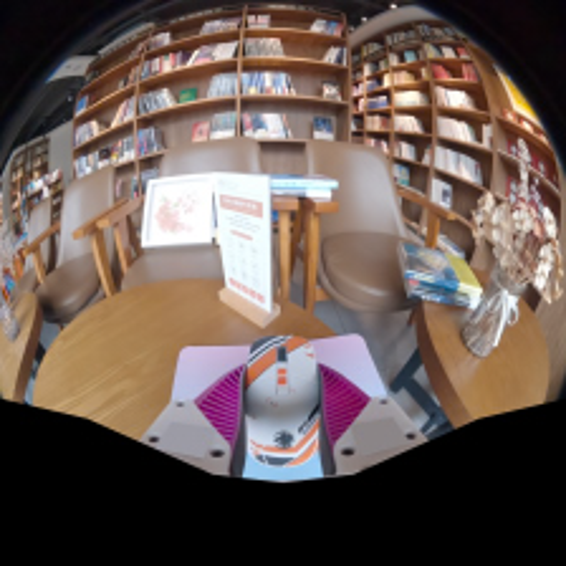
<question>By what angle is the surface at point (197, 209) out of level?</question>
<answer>60 degrees</answer>
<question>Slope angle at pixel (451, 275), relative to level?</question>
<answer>3 degrees</answer>
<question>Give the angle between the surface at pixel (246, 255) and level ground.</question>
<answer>89 degrees</answer>
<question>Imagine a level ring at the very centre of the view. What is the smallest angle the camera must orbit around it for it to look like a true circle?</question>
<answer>54 degrees</answer>
